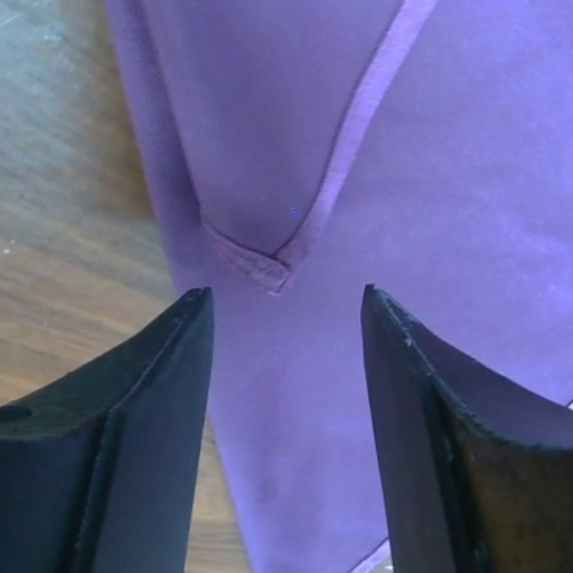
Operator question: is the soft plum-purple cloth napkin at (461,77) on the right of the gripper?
yep
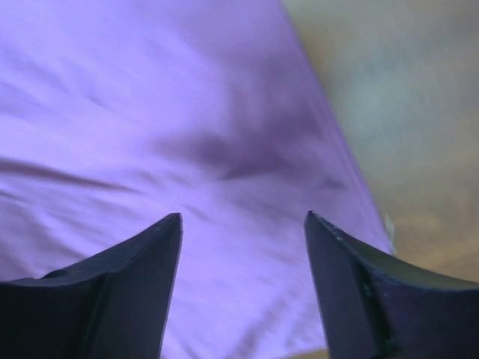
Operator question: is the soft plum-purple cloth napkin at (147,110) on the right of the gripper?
nope
